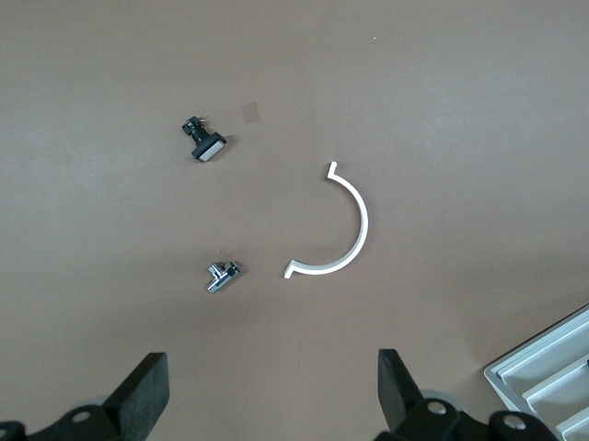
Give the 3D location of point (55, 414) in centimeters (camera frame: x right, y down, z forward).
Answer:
(-41.7, 32.9, 61.0)

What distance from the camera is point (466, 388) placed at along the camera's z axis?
23.13 inches

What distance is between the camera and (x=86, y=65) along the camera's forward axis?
542 millimetres

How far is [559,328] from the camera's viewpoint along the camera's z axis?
1.819 feet

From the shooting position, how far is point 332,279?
571mm

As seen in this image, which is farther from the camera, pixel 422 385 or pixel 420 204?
pixel 422 385

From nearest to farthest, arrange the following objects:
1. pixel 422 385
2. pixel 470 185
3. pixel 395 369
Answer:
pixel 395 369, pixel 470 185, pixel 422 385

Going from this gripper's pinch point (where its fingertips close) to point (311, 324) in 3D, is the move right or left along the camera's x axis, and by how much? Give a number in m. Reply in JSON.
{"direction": "right", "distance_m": 0.033}

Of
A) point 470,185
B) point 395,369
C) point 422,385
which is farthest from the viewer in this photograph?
point 422,385

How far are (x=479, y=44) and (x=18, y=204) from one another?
75.7cm

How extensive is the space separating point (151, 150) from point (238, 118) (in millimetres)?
146

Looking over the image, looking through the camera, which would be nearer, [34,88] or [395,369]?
[395,369]

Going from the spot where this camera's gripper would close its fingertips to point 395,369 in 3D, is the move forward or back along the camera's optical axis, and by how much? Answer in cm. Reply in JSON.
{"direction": "back", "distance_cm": 3.5}

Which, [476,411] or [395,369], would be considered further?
[476,411]

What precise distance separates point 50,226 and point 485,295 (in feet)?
2.33

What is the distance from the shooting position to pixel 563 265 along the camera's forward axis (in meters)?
0.56

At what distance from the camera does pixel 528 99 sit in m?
0.53

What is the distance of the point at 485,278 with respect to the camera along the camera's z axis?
564mm

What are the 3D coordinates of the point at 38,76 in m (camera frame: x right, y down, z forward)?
(-0.400, -0.228, 0.546)

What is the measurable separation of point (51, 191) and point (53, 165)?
42 mm

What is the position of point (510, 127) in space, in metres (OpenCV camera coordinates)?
(0.322, -0.147, 0.535)

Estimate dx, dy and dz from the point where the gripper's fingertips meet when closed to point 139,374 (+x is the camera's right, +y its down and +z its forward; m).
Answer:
(-0.047, -0.008, -0.036)

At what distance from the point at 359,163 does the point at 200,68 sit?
0.28 m

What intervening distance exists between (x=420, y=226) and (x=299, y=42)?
0.33 meters

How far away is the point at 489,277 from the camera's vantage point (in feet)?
1.85

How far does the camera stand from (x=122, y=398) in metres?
0.12

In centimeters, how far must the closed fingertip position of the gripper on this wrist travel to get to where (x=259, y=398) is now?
49.7
